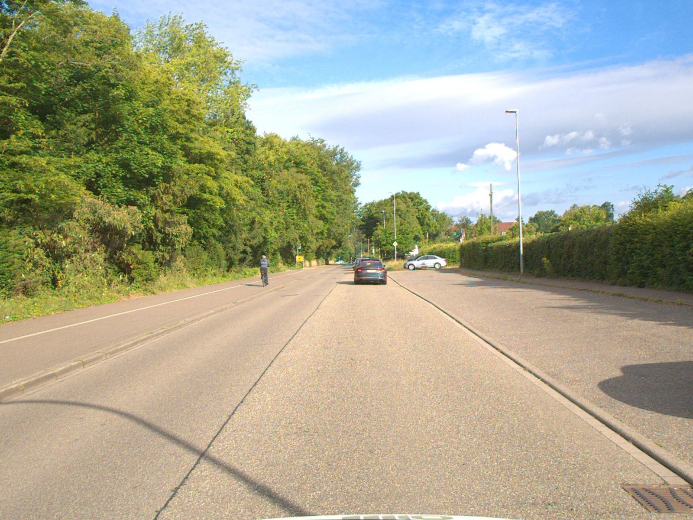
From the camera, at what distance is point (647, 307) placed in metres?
16.6

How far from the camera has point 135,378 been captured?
30.6ft

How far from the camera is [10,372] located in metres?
9.69

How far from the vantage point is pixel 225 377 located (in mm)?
8999

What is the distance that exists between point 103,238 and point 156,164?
12.3 ft

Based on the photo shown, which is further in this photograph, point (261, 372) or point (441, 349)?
point (441, 349)

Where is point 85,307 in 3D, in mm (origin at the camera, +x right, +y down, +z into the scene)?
(-8286, 1425, 22393)

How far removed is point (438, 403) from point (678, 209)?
1692 cm

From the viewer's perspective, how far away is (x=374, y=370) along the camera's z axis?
947 centimetres

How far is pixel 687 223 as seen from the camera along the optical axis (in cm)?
1938

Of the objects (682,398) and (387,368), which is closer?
(682,398)

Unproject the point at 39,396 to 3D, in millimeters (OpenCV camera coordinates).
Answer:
(-3788, 1600, 8716)

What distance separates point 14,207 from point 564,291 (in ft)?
63.2

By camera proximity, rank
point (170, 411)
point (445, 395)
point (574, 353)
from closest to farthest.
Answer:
point (170, 411) → point (445, 395) → point (574, 353)

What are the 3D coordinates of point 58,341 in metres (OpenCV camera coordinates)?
(-5.56, 1.49, 13.61)

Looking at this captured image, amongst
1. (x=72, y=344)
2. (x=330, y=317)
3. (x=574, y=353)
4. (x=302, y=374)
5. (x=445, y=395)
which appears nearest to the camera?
(x=445, y=395)

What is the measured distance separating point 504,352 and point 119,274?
25854 millimetres

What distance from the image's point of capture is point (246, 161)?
207ft

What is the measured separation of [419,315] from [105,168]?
57.9 ft

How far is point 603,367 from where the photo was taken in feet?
30.6

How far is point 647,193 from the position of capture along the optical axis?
23886mm

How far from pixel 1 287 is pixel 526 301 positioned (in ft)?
49.0
